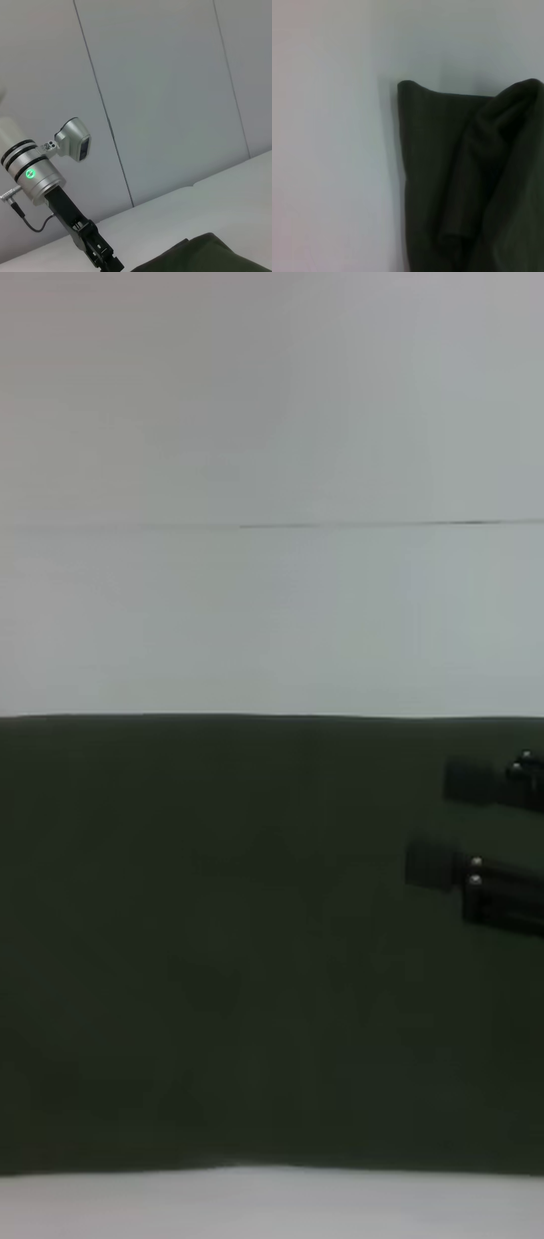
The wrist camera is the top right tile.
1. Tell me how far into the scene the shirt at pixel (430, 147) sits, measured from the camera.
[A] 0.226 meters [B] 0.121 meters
A
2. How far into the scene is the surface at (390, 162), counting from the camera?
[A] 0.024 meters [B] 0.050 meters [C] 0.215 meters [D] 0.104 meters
C
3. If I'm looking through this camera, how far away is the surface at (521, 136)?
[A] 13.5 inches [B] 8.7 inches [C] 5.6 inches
B
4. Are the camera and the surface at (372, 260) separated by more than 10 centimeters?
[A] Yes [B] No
A
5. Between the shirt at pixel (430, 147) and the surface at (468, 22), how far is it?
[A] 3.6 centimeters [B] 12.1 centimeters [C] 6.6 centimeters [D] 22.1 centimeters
B
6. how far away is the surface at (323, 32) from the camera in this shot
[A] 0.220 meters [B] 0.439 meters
A
